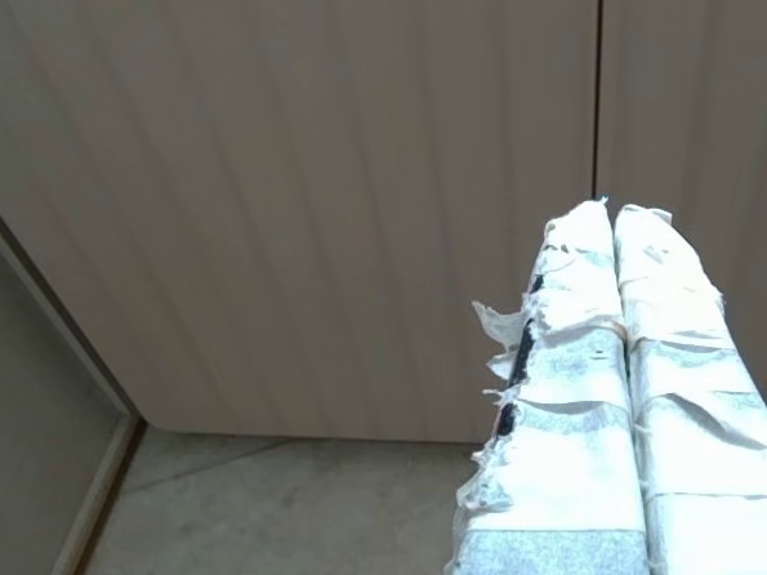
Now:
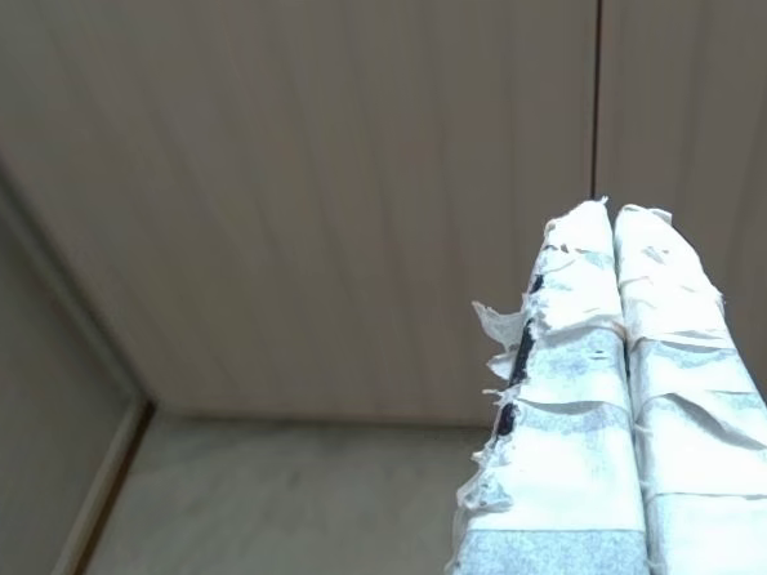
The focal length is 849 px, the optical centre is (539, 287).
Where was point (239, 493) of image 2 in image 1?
[232, 512]
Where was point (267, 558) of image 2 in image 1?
out of view
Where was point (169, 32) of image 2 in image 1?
[153, 50]
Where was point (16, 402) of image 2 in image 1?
[1, 425]
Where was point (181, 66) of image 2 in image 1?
[166, 84]
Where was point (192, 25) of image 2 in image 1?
[177, 42]
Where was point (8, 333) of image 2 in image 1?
out of view
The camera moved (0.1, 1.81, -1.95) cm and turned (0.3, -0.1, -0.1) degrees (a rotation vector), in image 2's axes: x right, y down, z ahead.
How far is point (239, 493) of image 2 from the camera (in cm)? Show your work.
Same point in image 1: (232, 512)
Lens distortion: small
Corrected for the turn = (232, 512) rotated by (-0.3, 0.1, 0.1) degrees = (233, 516)
Shift in y = 516 - 493 = 23 px
Pixels from centre = 516 - 287 = 229 px
Depth = (focal length * move down - pixels from centre * move ahead) / shift = (849 * 1.81 - 229 * (-1.95)) / 23 = (1536.69 - (-446.55)) / 23 = 1983.24 / 23 = 86.2 cm
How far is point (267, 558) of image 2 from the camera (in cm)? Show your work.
Same point in image 1: out of view, so can't triangulate
Depth by eye: about 80.9 cm
